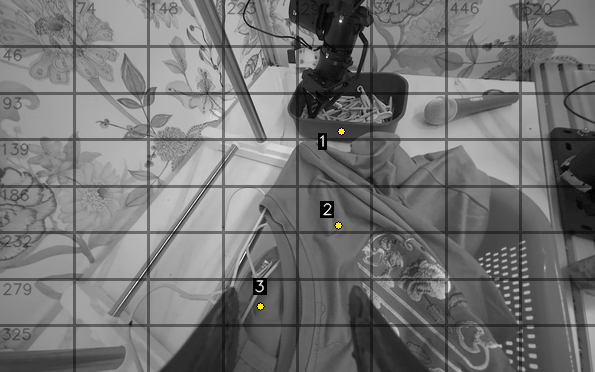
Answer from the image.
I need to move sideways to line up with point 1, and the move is 9.6 centimeters right.
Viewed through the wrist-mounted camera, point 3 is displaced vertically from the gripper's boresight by 12.1 centimeters down.
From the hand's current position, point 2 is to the right.
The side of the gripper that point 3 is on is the left.
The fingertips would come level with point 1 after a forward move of 36.7 centimeters.
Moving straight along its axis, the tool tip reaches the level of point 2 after 12.8 centimeters.
